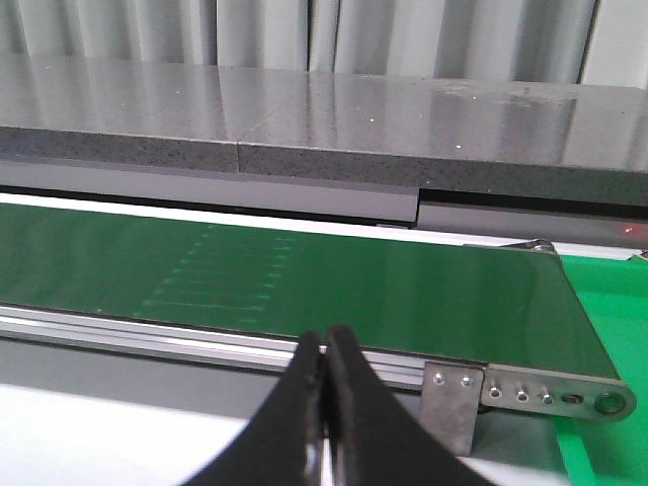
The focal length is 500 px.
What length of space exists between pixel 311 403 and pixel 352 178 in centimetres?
52.6

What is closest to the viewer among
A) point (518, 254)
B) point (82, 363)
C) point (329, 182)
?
point (82, 363)

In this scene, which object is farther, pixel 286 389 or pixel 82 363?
pixel 82 363

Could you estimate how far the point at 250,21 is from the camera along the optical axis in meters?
1.227

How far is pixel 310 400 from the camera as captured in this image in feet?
0.271

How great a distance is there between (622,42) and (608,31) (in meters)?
0.037

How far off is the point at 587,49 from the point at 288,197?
851mm

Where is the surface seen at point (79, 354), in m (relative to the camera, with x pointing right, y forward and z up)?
(-0.192, 0.399, -0.098)

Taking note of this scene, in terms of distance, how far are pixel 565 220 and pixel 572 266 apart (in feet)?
0.404

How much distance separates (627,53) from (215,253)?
3.490ft

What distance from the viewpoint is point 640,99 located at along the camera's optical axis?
0.949 meters

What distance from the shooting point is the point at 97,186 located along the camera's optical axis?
0.673 meters

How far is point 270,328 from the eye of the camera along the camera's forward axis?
0.318m

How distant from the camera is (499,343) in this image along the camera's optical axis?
31.0 cm

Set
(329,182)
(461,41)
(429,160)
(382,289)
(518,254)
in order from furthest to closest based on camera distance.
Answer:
(461,41), (329,182), (429,160), (518,254), (382,289)

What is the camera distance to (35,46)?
4.311 feet

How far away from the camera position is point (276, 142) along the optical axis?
24.11 inches

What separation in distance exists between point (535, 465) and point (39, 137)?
2.137 feet

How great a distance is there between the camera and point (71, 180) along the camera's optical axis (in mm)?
675

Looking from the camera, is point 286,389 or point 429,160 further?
point 429,160

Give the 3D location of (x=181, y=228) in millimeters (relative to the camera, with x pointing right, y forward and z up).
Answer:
(-124, 445, 3)

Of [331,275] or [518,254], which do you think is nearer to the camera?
[331,275]

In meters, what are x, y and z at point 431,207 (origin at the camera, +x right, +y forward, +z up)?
(0.137, 0.614, 0.030)
